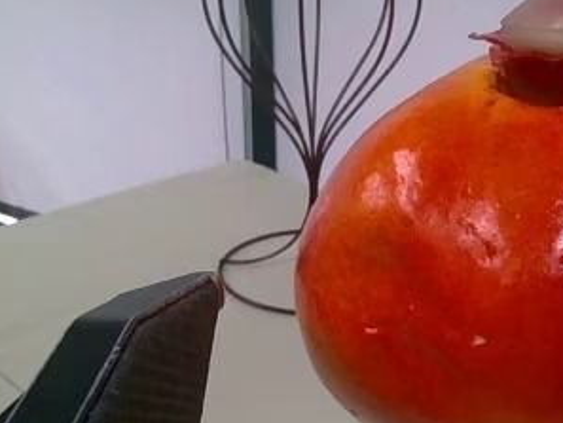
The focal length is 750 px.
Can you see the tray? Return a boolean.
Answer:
false
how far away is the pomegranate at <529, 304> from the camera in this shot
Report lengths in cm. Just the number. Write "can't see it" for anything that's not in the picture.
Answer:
8.4
